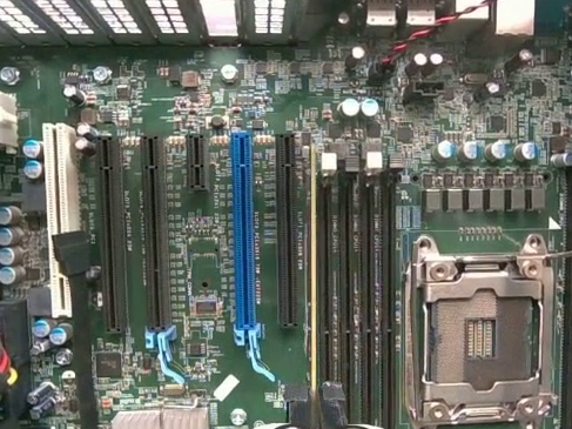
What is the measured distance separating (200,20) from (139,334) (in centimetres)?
14.4

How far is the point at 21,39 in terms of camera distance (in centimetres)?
20.9

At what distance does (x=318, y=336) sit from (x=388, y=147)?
97 millimetres

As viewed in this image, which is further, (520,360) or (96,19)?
(520,360)

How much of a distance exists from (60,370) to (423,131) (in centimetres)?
21.0

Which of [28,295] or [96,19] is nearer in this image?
[96,19]

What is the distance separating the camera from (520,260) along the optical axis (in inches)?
8.78

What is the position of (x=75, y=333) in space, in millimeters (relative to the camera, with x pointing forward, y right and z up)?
(202, -94, -53)

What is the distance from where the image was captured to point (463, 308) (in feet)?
0.733

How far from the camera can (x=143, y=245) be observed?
217 millimetres

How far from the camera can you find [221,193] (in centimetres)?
22.1

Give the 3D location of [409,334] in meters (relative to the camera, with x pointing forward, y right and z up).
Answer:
(0.224, 0.061, -0.059)

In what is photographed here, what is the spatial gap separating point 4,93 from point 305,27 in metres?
0.143

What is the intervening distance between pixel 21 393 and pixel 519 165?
26.0cm

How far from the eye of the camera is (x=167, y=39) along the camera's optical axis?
0.214 meters

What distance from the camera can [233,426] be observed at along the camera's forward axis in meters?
0.220

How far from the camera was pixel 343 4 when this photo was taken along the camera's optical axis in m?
0.212

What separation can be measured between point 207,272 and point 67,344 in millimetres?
75

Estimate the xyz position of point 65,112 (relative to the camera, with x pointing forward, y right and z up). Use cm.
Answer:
(21.7, -10.2, 4.7)

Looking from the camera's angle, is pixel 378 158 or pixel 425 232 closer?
pixel 378 158

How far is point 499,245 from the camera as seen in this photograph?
22.7 cm
